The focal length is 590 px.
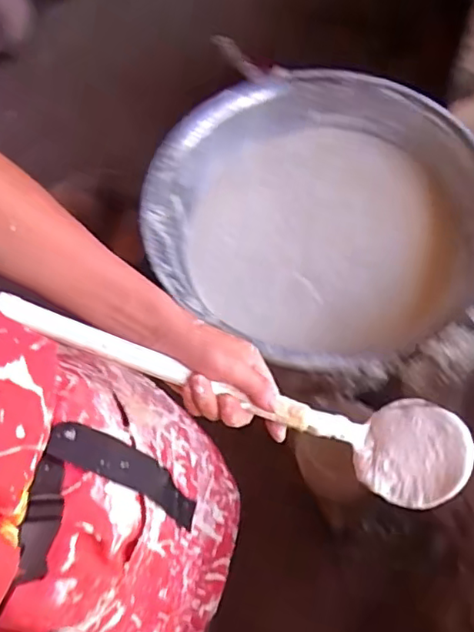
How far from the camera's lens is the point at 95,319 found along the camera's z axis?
0.474 m

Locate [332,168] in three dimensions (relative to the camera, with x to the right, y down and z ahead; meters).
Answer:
(0.187, -0.286, 1.150)

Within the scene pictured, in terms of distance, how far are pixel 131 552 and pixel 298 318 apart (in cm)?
52.2

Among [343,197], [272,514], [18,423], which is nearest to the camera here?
[18,423]

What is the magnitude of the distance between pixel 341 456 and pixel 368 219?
0.373 meters

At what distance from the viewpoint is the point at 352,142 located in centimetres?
109.4

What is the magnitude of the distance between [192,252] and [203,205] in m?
0.083

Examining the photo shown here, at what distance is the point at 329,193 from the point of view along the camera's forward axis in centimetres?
95.6

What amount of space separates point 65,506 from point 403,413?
29.5 cm

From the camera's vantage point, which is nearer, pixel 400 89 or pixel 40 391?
pixel 40 391

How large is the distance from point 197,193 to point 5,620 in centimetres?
74.4

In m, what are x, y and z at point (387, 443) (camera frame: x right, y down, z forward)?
(0.136, 0.115, 0.523)

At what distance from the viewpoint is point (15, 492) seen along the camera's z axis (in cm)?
33.2

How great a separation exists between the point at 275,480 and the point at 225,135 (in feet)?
2.962

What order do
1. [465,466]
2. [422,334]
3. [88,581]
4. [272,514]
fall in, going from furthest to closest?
1. [272,514]
2. [422,334]
3. [465,466]
4. [88,581]

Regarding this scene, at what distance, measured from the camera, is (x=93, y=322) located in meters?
0.475

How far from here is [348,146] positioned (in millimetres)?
1106

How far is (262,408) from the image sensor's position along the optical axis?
0.491 meters

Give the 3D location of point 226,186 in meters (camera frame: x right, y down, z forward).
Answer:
(-0.016, -0.220, 1.020)

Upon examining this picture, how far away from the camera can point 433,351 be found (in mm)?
1088

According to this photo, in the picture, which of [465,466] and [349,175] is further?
[349,175]

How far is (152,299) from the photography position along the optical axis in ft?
1.594

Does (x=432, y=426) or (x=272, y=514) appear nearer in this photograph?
(x=432, y=426)
